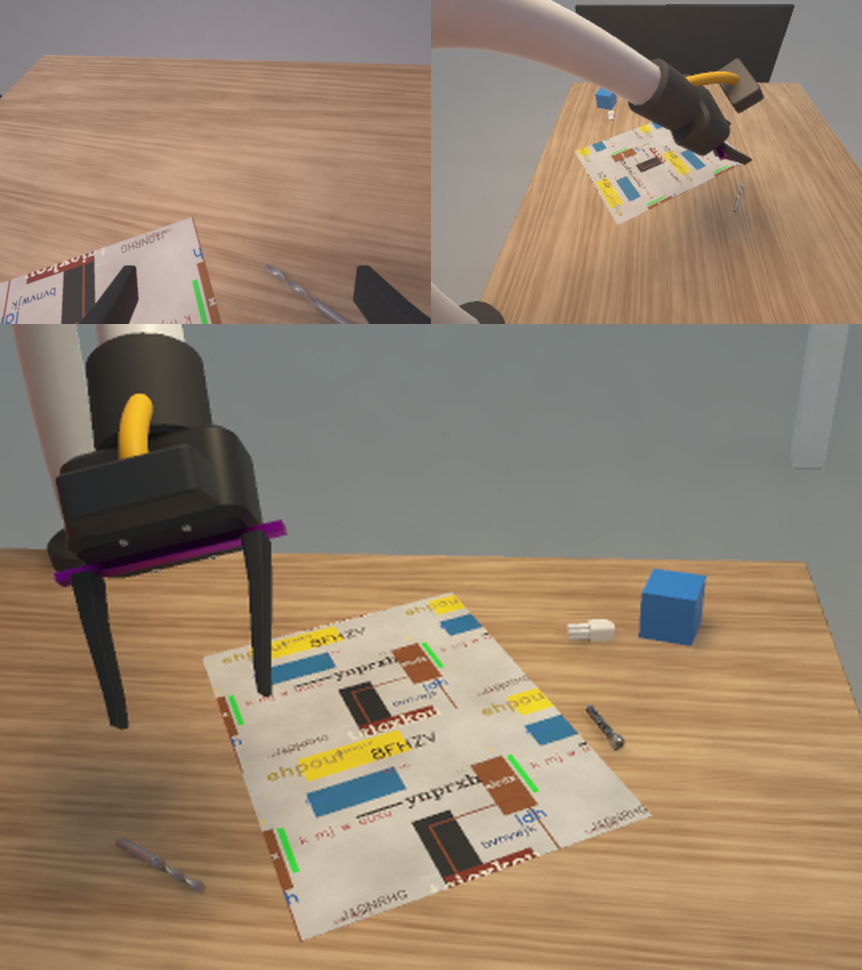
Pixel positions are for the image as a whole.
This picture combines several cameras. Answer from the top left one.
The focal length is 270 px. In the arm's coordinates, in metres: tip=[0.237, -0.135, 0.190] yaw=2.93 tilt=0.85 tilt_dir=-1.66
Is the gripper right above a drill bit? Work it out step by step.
Drill bit: pixel (311, 300)
Going straight down, the gripper lands at: (254, 318)
Error right in the image: about 0.037 m
Error up in the image: about 0.009 m
Image right, in the arm's axes = (cos(yaw), sin(yaw)) = (cos(2.93), sin(2.93)) = (-0.978, 0.210)
Image up, in the arm's axes = (-sin(yaw), cos(yaw)) = (-0.210, -0.978)
Move = error right * image right + error up * image up = 0.037 * (-0.978, 0.210) + 0.009 * (-0.210, -0.978) = (-0.038, -0.001) m
New position = tip + move = (0.237, -0.135) + (-0.038, -0.001) = (0.199, -0.136) m
Distance to move = sqrt((-0.038)^2 + (-0.001)^2) = 0.038 m
Lined up (within 0.02 m)? 0.038 >= 0.02, so no
